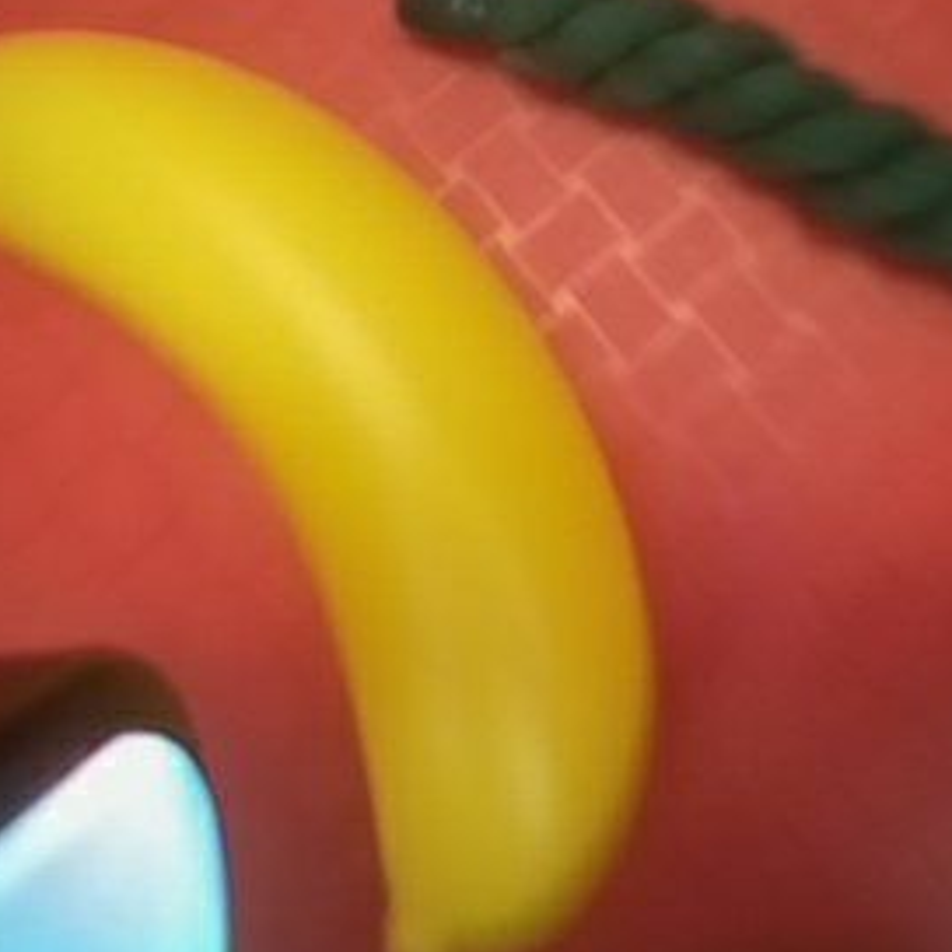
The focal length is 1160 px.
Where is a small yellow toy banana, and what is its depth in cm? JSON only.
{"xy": [337, 411], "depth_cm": 8.8}
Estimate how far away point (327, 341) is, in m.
0.089
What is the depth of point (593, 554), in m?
0.091
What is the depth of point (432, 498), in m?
0.087
